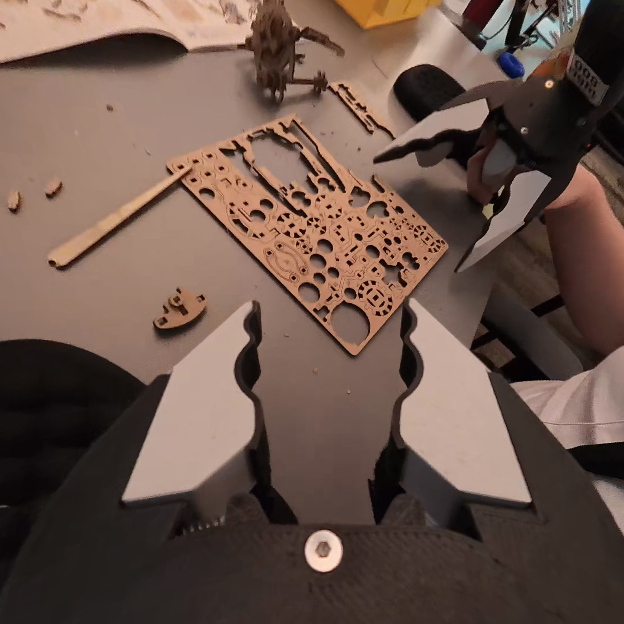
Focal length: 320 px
Checking: how far is pixel (83, 440) from my camera right now? Round it. 13 cm
For this image, determine the depth of pixel (309, 314). Round it. 22 cm
Let me know the depth of pixel (187, 454). Round it. 7 cm
